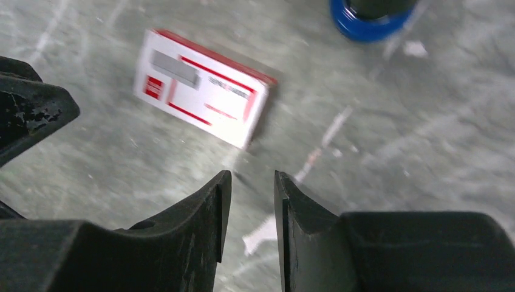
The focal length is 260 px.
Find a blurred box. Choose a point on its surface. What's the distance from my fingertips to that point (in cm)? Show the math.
Where the fingertips would meet: pixel (252, 178), depth: about 14.9 cm
Blurred box: pixel (203, 88), depth: about 13.2 cm
Ahead = object depth - fingertip depth = 13.2 - 14.9 = -1.7 cm
Right of the fingertips: about -2.4 cm
Down from the fingertips: about -4.7 cm
Straight-line distance = sqrt(ahead^2 + right^2 + down^2) = sqrt((-1.7)^2 + (-2.4)^2 + (-4.7)^2) = 5.5 cm
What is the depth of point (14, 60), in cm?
12.0
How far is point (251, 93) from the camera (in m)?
0.13
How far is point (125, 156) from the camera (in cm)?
17.8
